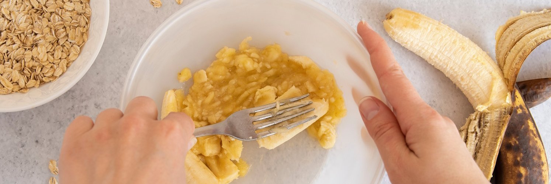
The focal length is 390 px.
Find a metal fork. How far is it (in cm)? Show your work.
Location: (246, 120)
Opposite edges: (193, 135), (314, 108)
Size in the image = sqrt((314 - 193)**2 + (135 - 108)**2) = 124 px
Actual size ~ 9.3 cm
Distance = focal length * actual size / size in the image = 390 * 9.3 / 124 = 29.3 cm
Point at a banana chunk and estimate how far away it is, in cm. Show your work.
Location: (298, 129)
Opposite edges: (260, 147), (318, 98)
Size in the image = sqrt((318 - 260)**2 + (147 - 98)**2) = 76 px
Actual size ~ 5.9 cm
Distance = focal length * actual size / size in the image = 390 * 5.9 / 76 = 30.3 cm
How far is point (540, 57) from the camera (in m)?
0.370
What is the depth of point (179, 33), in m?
0.303
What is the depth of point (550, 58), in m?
0.370
